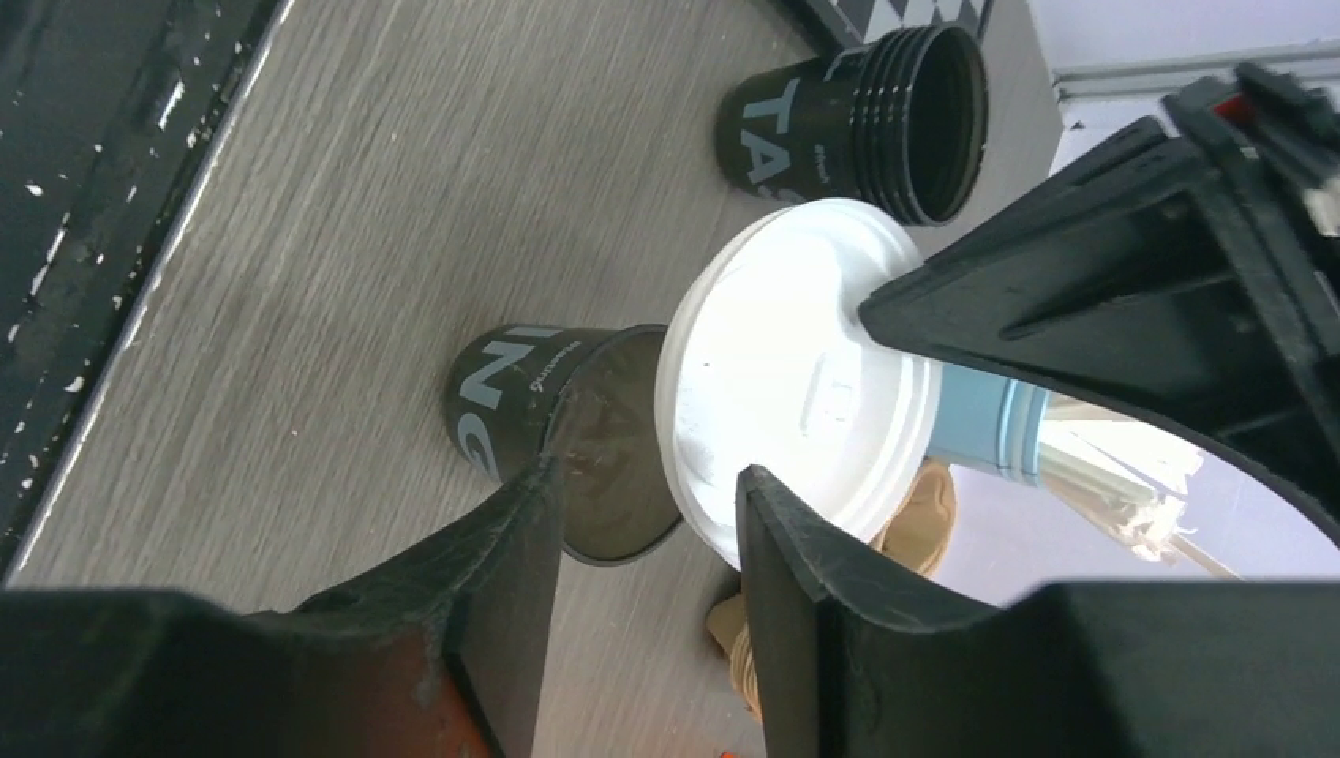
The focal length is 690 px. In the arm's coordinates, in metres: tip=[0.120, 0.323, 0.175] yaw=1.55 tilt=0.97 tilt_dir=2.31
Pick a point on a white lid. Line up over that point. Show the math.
White lid: pixel (789, 395)
Spot straight below the gripper: (647, 470)
Error right in the image ≈ 0.045 m
Error up in the image ≈ 0.008 m
Image right, in the arm's axes = (cos(yaw), sin(yaw)) = (cos(1.55), sin(1.55)) = (0.021, 1.000)
Image up, in the arm's axes = (-sin(yaw), cos(yaw)) = (-1.000, 0.021)
Move = error right * image right + error up * image up = 0.045 * (0.021, 1.000) + 0.008 * (-1.000, 0.021) = (-0.007, 0.045) m
Target = tip + move = (0.120, 0.323) + (-0.007, 0.045) = (0.113, 0.368) m
Length of the move = sqrt((-0.007)^2 + 0.045^2) = 0.046 m
Lined up before the move (within 0.02 m)? 0.046 >= 0.02, so no
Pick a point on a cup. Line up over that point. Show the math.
Cup: pixel (858, 125)
Spot straight below the gripper: (647, 470)
Error right in the image ≈ 0.188 m
Error up in the image ≈ 0.087 m
Image right, in the arm's axes = (cos(yaw), sin(yaw)) = (cos(1.55), sin(1.55)) = (0.021, 1.000)
Image up, in the arm's axes = (-sin(yaw), cos(yaw)) = (-1.000, 0.021)
Move = error right * image right + error up * image up = 0.188 * (0.021, 1.000) + 0.087 * (-1.000, 0.021) = (-0.083, 0.190) m
Target = tip + move = (0.120, 0.323) + (-0.083, 0.190) = (0.037, 0.513) m
Length of the move = sqrt((-0.083)^2 + 0.190^2) = 0.207 m
Lined up before the move (within 0.02 m)? 0.207 >= 0.02, so no
